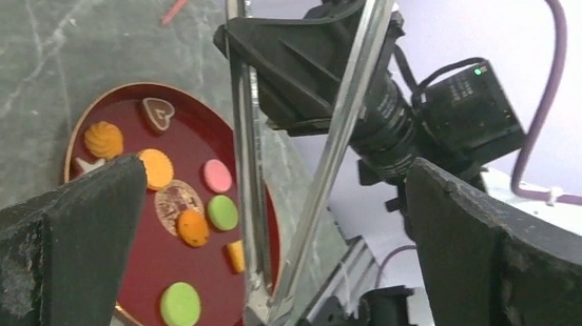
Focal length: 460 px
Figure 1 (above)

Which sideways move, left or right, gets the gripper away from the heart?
right
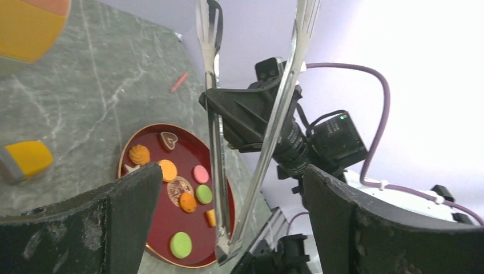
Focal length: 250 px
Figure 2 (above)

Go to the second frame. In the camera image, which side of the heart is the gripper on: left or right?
right
